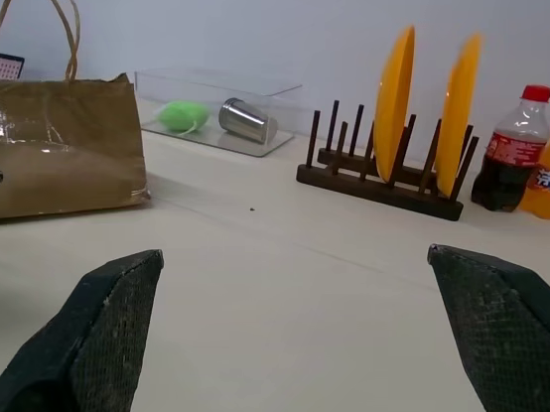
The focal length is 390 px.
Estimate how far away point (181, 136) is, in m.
0.652
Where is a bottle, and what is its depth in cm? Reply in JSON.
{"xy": [520, 136], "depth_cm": 47.2}
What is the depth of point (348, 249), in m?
0.385
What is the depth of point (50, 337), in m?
0.063
